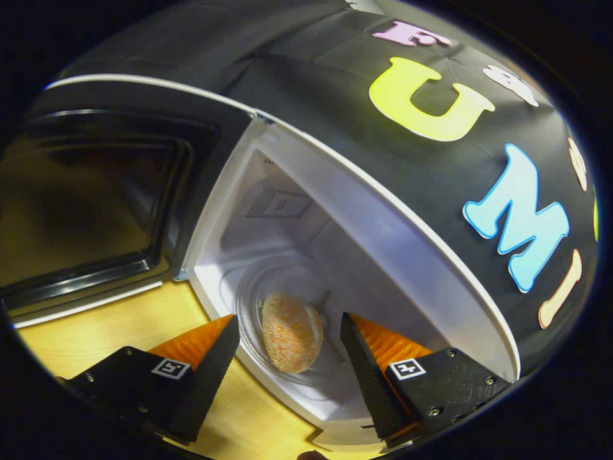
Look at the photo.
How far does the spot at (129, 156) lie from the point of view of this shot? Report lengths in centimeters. about 8.7 centimeters
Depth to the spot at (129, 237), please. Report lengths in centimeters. about 13.8 centimeters
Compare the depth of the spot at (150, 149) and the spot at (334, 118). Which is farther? the spot at (334, 118)
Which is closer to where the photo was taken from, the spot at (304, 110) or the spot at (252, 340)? the spot at (252, 340)
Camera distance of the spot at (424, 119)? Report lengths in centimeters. about 39.5 centimeters
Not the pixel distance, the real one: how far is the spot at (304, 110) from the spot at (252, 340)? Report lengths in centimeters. about 66.3 centimeters
